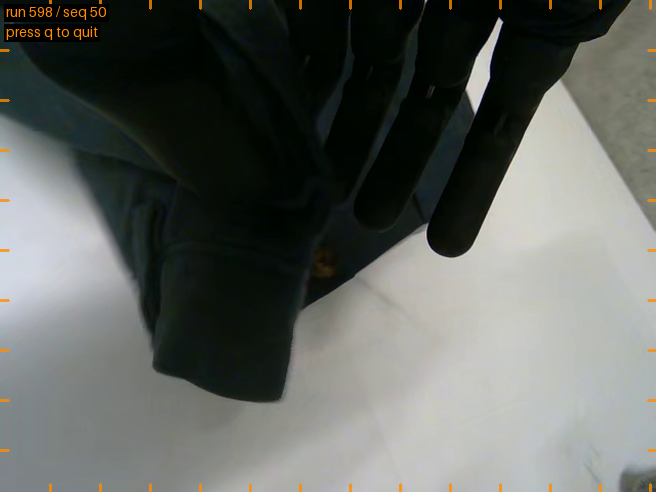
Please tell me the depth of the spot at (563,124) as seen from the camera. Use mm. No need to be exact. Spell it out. Five hundred twenty-seven millimetres
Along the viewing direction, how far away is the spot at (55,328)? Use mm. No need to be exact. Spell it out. One hundred sixty-eight millimetres
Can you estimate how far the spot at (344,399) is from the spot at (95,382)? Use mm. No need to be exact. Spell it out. One hundred twenty millimetres
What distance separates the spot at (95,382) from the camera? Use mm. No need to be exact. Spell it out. One hundred sixty-seven millimetres
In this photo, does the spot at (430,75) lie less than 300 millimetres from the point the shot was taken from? Yes
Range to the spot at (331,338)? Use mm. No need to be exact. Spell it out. Two hundred twenty-eight millimetres
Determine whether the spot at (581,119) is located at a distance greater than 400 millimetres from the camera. Yes
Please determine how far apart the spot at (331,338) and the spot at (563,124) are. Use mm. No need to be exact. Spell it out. Four hundred eighty millimetres
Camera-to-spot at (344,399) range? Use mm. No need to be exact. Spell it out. Two hundred seventeen millimetres
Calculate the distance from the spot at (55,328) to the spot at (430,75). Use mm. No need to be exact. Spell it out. One hundred seventy-four millimetres
